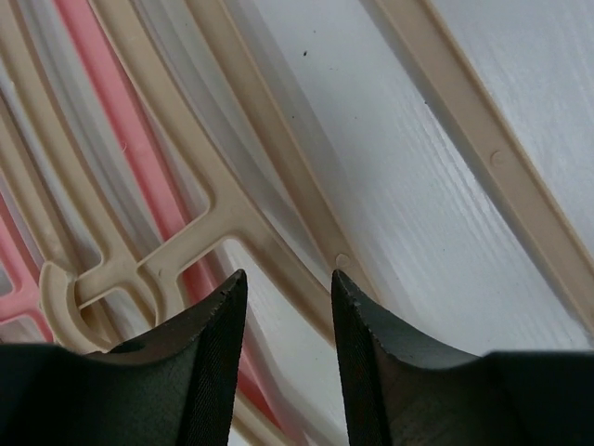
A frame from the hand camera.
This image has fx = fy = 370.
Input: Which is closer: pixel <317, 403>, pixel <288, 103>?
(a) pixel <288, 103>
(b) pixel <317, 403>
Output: (a)
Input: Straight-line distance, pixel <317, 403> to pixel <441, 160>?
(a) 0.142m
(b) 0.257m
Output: (a)
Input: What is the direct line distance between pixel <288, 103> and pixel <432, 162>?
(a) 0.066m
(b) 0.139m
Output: (a)
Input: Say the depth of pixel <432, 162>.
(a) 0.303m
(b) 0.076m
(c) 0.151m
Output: (c)
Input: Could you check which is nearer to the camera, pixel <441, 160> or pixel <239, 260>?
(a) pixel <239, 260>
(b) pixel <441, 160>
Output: (b)
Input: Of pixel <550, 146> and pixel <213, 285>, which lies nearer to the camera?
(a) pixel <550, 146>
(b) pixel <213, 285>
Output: (a)
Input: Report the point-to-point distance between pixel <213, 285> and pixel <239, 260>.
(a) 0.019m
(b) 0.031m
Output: (a)
